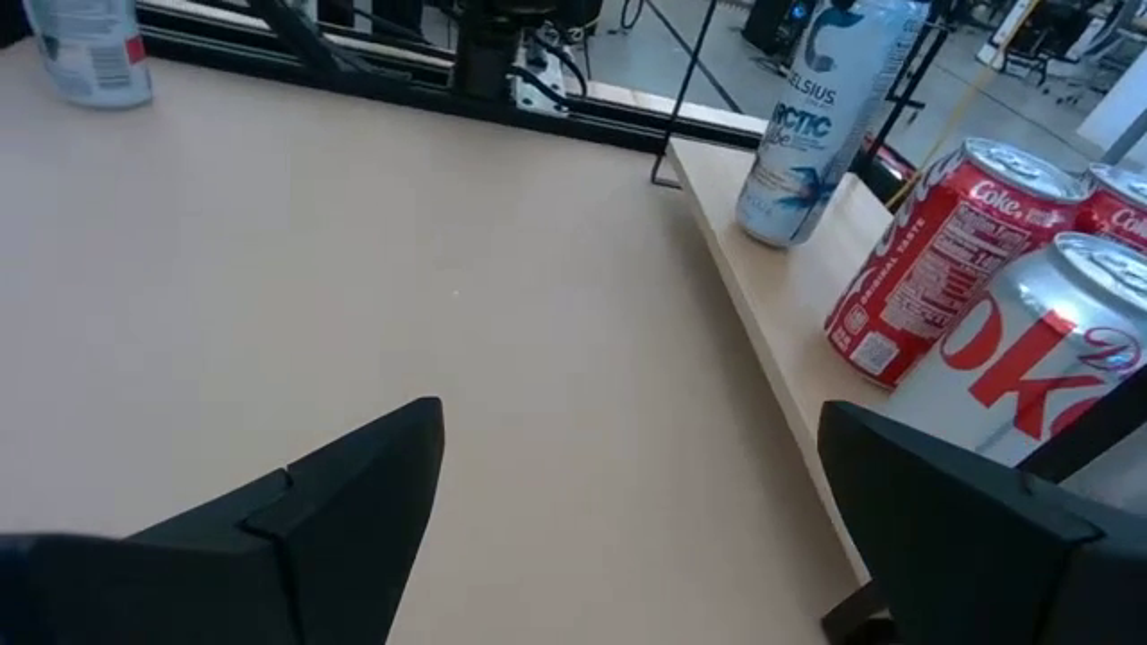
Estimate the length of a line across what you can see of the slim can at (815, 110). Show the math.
Physical span ≈ 5.5 cm
Edge pixels: (781, 93), (864, 135)
Apparent span = √((864 - 781)² + (135 - 93)²) = 93 px
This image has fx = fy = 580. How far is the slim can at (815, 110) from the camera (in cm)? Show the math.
Distance from the camera = focal length × physical span / apparent span = 580 × 5.5 / 93 = 34.3 cm
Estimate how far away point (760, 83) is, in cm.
367.4
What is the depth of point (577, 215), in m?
0.463
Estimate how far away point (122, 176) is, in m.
0.359
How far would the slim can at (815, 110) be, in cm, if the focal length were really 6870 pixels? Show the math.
Distance from the camera = focal length × physical span / apparent span = 6870 × 5.5 / 93 = 406.3 cm
